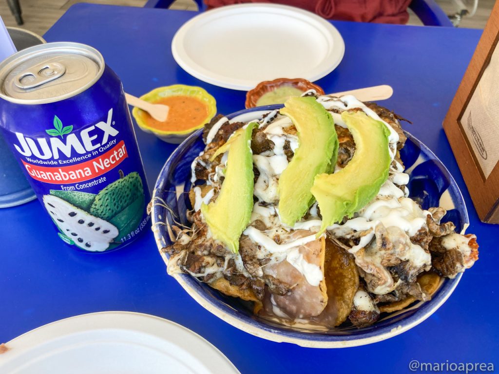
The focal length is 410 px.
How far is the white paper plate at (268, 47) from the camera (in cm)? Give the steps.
Edges: (172, 55), (341, 35)
Real span ≈ 19.7 cm
Span in the image = √((341 - 172)² + (55 - 35)²) = 170 px
Distance = focal length · real span / span in the image = 410 · 19.7 / 170 = 47.5 cm
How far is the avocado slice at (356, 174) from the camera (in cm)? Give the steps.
Edges: (369, 115), (318, 236)
Real span ≈ 6.4 cm
Span in the image = √((369 - 318)² + (236 - 115)²) = 131 px
Distance = focal length · real span / span in the image = 410 · 6.4 / 131 = 20.0 cm
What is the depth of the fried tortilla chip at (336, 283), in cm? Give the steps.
Edges: (340, 246), (328, 327)
Real span ≈ 4.4 cm
Span in the image = √((340 - 328)² + (327 - 246)²) = 82 px
Distance = focal length · real span / span in the image = 410 · 4.4 / 82 = 22.0 cm
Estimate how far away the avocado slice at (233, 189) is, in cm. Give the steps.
Edges: (252, 122), (223, 244)
Real span ≈ 6.5 cm
Span in the image = √((252 - 223)² + (244 - 122)²) = 125 px
Distance = focal length · real span / span in the image = 410 · 6.5 / 125 = 21.3 cm
